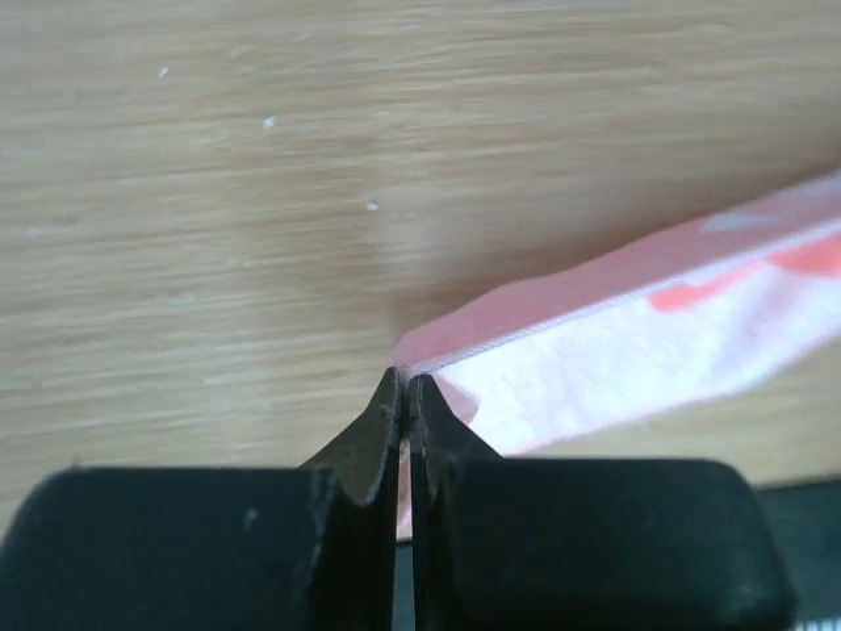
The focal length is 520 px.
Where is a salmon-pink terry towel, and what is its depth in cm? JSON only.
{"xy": [702, 308], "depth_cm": 32.5}
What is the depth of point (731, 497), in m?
0.033
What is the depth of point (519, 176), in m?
0.316
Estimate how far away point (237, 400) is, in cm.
31.5
